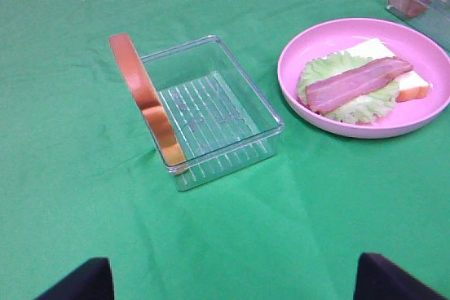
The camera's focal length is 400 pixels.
**Question:** Which direction, right or left, would a camera pan that heads toward the strip at <327, 94>?
**Answer:** right

**Question:** Scanning the image from left to right, is the strip at <327, 94> passed before the toy bread slice at <414, 87>?
**Answer:** yes

